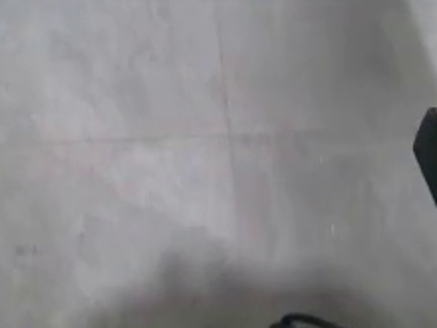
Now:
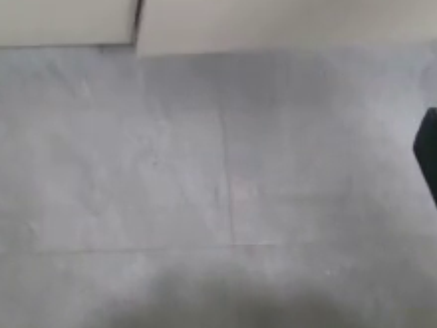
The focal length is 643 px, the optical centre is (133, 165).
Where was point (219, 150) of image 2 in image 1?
[215, 42]
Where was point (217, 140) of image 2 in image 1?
[212, 33]
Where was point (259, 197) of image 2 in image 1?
[254, 87]
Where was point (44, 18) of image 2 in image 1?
out of view
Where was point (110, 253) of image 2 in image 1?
[110, 141]
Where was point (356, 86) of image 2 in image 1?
out of view
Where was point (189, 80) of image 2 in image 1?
out of view
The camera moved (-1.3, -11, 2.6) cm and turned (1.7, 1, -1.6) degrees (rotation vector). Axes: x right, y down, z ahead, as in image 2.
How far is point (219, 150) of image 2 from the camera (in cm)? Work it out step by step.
Same point in image 1: (215, 42)
Lens distortion: small
With the camera's turn undone = (215, 42) rotated by (-1.7, -1, 1.6) degrees = (206, 64)
Disparity in y = 64 - 150 = -86 px
Pixels from centre = 64 - 165 = -101 px
Depth = (focal length × move down - pixels from centre × move ahead) / disparity = (643 × (-11) - (-101) × 2.6) / (-86) = (-7073 - (-262.6)) / (-86) = -6810.4 / (-86) = 79.2 cm
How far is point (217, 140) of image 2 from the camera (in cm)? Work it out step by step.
Same point in image 1: (212, 33)
Lens distortion: small
With the camera's turn undone = (212, 33) rotated by (-1.7, -1, 1.6) degrees = (204, 55)
Disparity in y = 55 - 140 = -85 px
Pixels from centre = 55 - 165 = -110 px
Depth = (focal length × move down - pixels from centre × move ahead) / disparity = (643 × (-11) - (-110) × 2.6) / (-85) = (-7073 - (-286)) / (-85) = -6787 / (-85) = 79.8 cm
